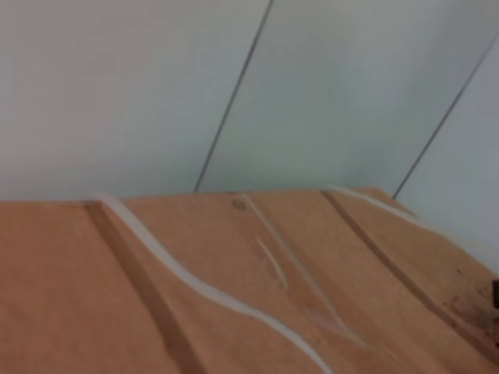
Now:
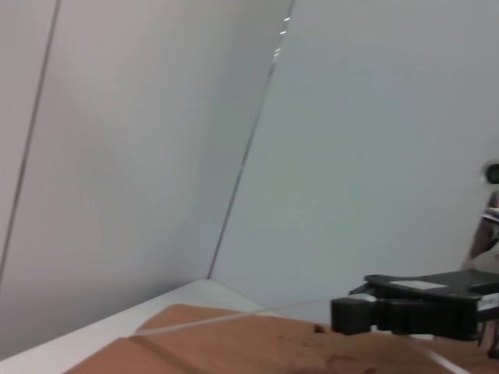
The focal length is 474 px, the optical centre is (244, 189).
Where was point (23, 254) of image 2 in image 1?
[238, 126]
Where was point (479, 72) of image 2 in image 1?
out of view
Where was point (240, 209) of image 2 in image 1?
[450, 133]
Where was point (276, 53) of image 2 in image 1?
out of view
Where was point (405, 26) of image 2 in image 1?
out of view
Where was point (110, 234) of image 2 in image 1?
[314, 127]
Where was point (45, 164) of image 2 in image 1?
[277, 40]
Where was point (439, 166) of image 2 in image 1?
out of view
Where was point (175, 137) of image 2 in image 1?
[404, 36]
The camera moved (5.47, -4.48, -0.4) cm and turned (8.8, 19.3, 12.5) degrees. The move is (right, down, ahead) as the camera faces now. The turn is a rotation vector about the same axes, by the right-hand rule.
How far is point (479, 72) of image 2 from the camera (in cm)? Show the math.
Same point in image 1: out of view, so can't triangulate
Depth by eye ≈ 70.2 cm
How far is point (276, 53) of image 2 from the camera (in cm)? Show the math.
Same point in image 1: out of view, so can't triangulate
Depth by eye ≈ 85.1 cm
